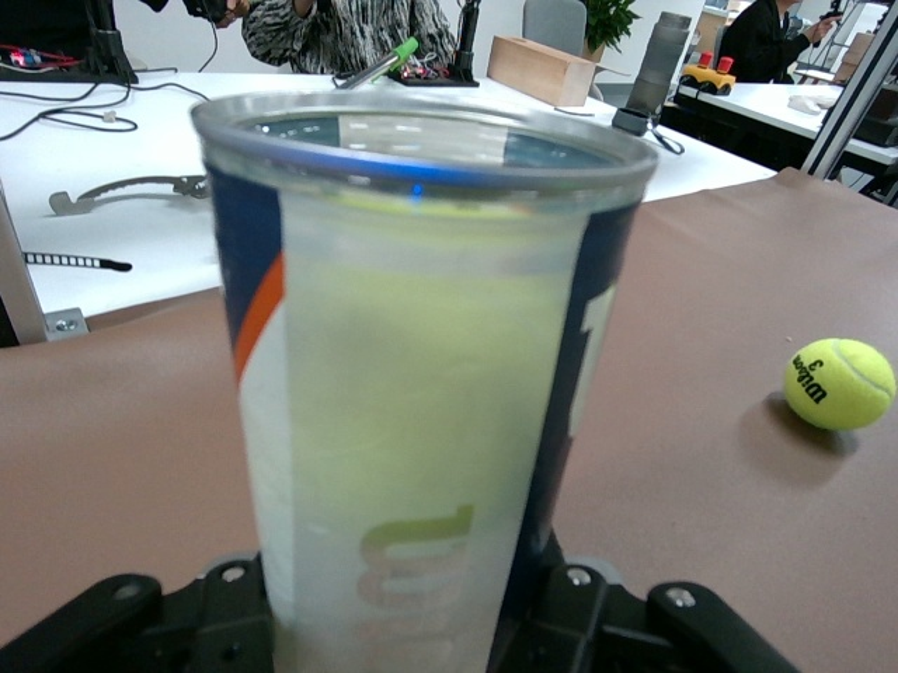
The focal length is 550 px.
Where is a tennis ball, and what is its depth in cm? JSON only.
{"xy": [839, 379], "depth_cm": 36.7}
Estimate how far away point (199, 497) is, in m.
0.269
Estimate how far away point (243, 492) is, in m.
0.276
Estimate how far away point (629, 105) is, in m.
1.134
